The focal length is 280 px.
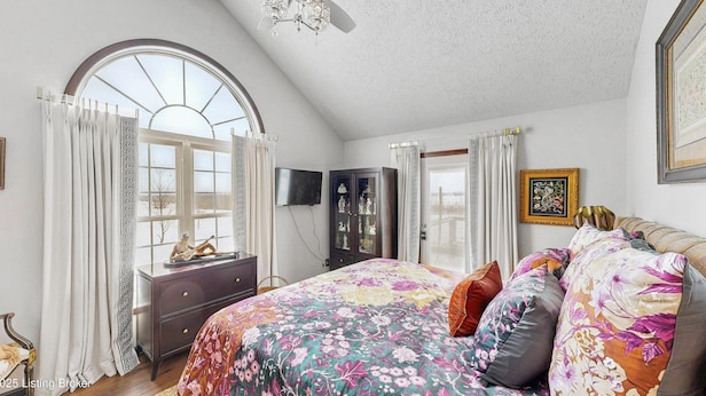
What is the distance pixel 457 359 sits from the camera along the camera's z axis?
1.18 meters

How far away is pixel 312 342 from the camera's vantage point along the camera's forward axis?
130 centimetres

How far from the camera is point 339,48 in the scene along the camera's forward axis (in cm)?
300

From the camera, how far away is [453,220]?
3.61 m

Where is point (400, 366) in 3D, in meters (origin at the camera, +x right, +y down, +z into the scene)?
(0.19, 0.67, 1.14)

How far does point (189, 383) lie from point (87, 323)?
1292 millimetres

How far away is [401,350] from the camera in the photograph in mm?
1256

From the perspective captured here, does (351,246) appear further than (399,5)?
Yes

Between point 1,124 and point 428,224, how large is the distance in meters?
3.99

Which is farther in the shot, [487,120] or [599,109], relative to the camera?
[487,120]

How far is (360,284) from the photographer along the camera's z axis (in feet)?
6.89

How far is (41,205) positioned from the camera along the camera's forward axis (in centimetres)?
205

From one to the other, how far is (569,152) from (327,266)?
10.9 feet

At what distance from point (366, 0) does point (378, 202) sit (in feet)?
7.25

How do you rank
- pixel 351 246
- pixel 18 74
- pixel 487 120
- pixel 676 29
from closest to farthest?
1. pixel 676 29
2. pixel 18 74
3. pixel 487 120
4. pixel 351 246

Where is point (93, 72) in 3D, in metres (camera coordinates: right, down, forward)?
(-2.14, -1.04, 2.31)

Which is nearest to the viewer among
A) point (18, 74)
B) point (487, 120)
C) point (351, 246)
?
point (18, 74)

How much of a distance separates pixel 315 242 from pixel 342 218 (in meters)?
0.53

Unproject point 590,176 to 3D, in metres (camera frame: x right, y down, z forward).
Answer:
(2.29, -0.21, 2.77)

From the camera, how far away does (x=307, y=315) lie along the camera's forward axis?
159 centimetres

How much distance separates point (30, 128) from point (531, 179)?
14.2 ft

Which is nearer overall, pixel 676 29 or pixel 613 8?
pixel 676 29

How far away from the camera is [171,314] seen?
2267mm
